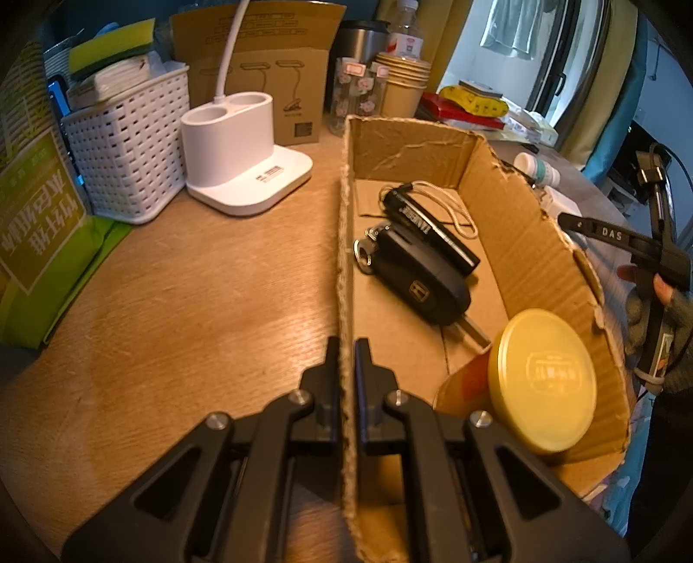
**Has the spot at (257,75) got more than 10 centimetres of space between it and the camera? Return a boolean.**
True

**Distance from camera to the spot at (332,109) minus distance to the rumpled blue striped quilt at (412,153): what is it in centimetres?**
There isn't a rumpled blue striped quilt in this view.

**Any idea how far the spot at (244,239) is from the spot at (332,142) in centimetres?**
The distance is about 18.9 centimetres.

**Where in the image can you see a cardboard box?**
(533,243)

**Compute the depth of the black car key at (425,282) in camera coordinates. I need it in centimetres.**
It's about 13.7 centimetres away.

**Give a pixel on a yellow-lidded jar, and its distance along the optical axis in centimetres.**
(542,381), 6.7 centimetres

